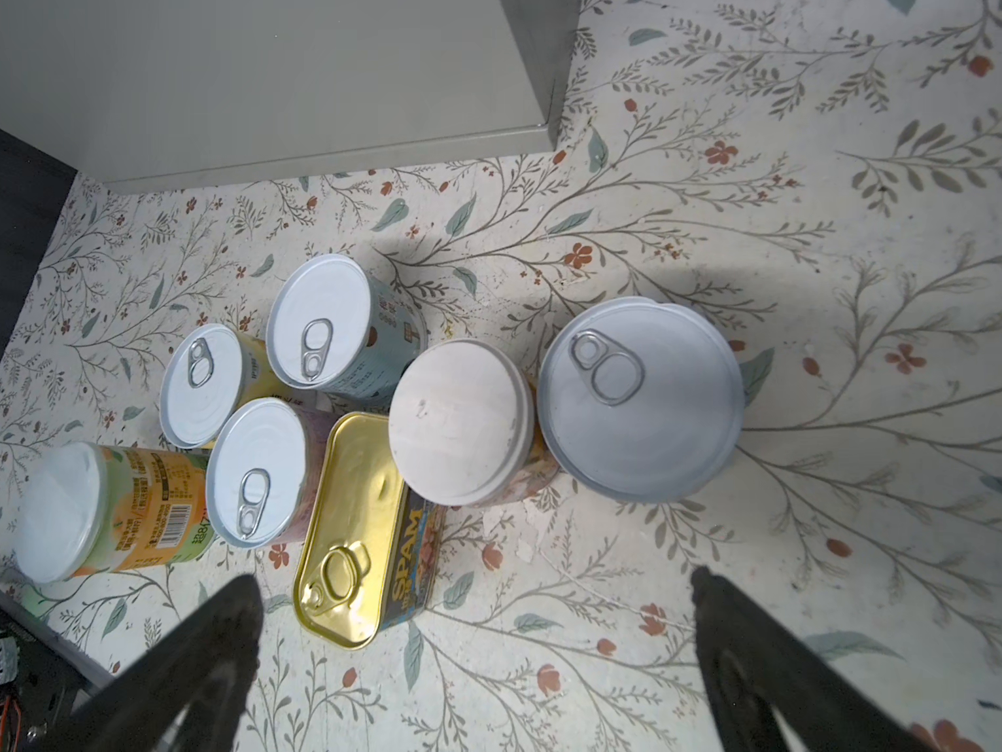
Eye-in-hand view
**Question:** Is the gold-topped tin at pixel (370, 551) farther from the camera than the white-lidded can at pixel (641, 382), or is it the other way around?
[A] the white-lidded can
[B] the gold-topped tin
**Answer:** [B] the gold-topped tin

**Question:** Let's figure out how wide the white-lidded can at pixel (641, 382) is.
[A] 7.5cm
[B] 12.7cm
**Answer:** [A] 7.5cm

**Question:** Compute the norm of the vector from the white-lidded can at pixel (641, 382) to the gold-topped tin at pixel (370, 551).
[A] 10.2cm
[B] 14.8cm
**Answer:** [B] 14.8cm

